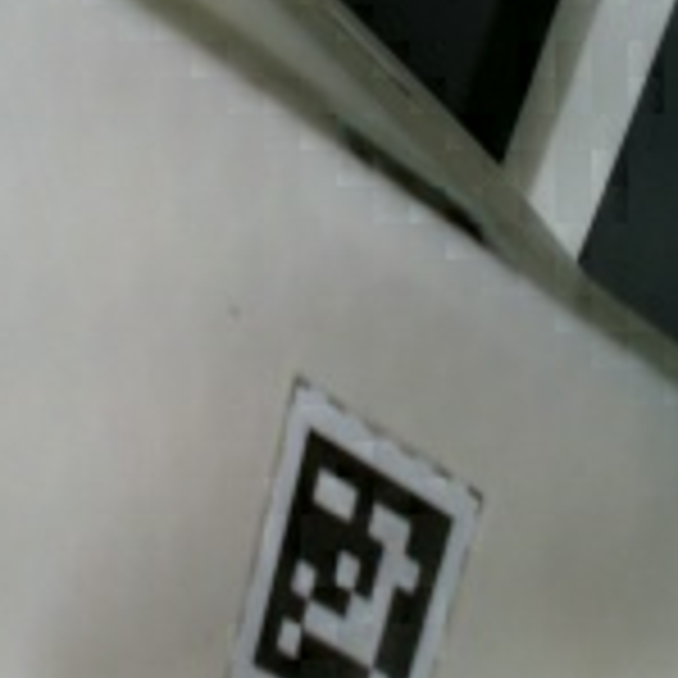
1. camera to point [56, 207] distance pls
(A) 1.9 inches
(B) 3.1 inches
B
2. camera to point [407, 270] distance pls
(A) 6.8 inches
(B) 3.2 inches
B
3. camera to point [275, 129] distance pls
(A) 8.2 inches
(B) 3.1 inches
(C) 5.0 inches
B
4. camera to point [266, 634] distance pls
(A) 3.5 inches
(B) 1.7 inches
A
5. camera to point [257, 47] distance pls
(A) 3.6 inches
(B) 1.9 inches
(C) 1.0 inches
A
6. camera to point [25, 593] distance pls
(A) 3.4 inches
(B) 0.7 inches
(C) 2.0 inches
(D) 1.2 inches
A
